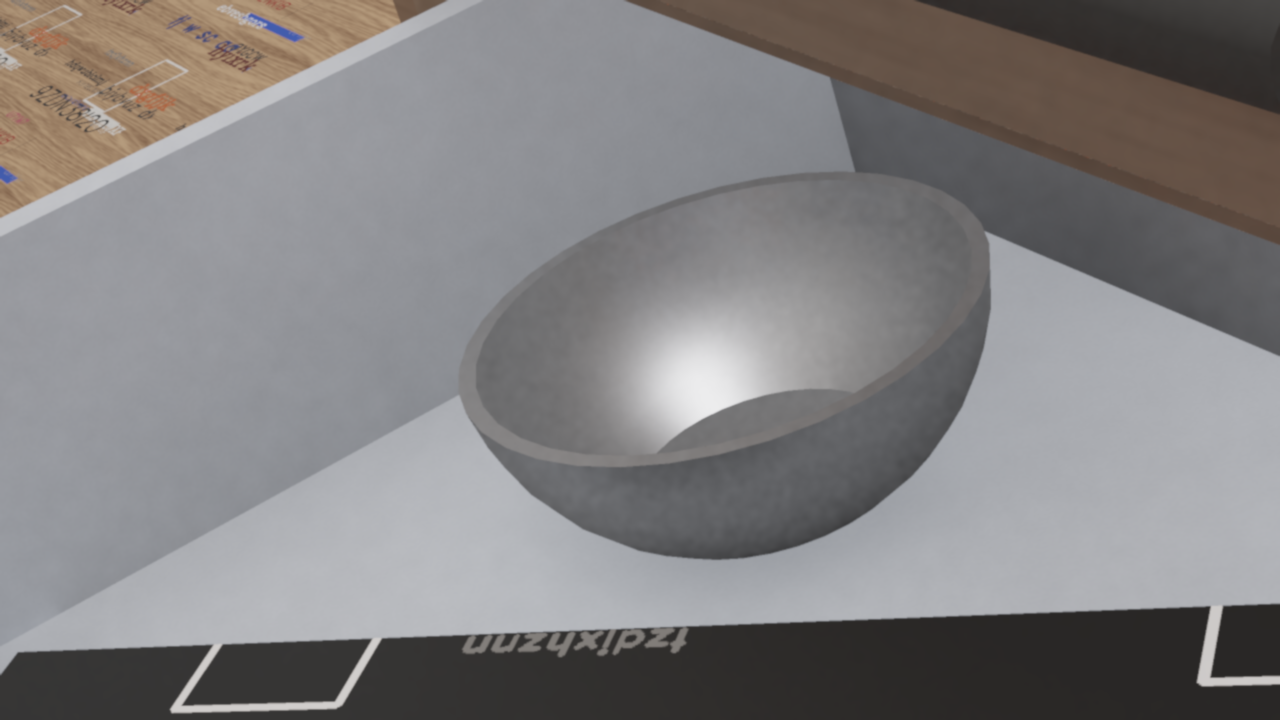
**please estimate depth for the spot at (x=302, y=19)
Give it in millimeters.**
1384 millimetres

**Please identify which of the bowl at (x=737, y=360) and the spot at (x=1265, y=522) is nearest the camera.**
The spot at (x=1265, y=522)

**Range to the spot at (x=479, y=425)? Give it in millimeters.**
400 millimetres

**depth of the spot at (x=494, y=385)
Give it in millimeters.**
422 millimetres

